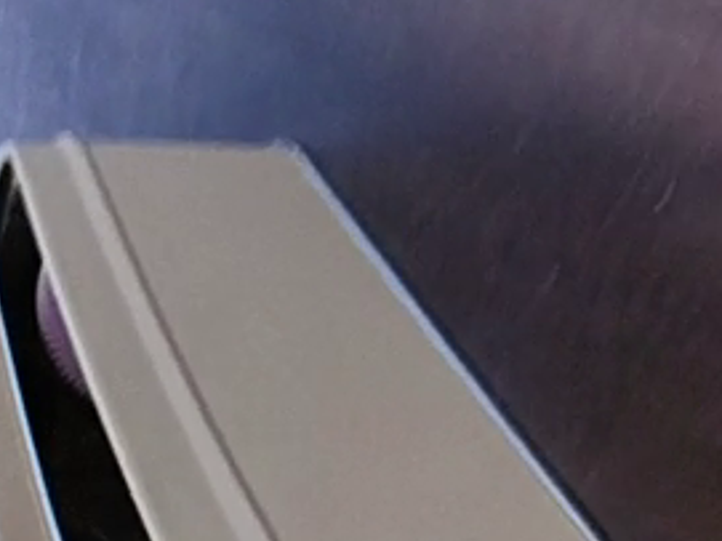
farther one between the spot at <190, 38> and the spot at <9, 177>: The spot at <190, 38>
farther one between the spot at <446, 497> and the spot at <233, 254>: The spot at <233, 254>
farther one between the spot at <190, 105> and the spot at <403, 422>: The spot at <190, 105>
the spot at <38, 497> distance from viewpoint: 13.1 centimeters
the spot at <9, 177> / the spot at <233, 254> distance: 5.2 centimeters
